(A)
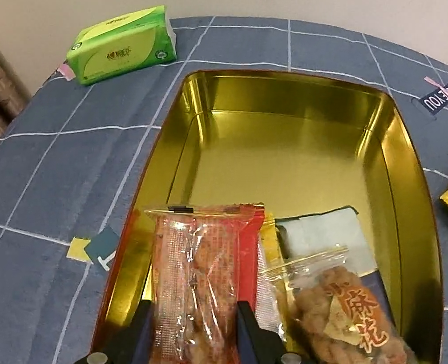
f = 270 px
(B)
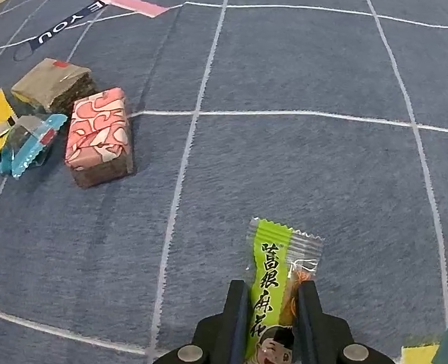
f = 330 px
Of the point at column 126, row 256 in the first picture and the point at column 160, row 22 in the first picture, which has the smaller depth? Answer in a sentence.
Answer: Comparing the point at column 126, row 256 in the first picture with the point at column 160, row 22 in the first picture, the nearer to the camera is the point at column 126, row 256 in the first picture.
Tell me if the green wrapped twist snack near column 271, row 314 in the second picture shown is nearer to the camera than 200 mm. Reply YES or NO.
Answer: YES
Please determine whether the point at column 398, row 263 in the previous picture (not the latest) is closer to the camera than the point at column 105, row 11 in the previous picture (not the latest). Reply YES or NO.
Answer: YES
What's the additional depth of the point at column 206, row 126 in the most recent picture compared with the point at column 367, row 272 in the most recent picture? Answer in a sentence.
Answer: The front-to-back separation from the point at column 367, row 272 in the most recent picture back to the point at column 206, row 126 in the most recent picture is 51 mm.
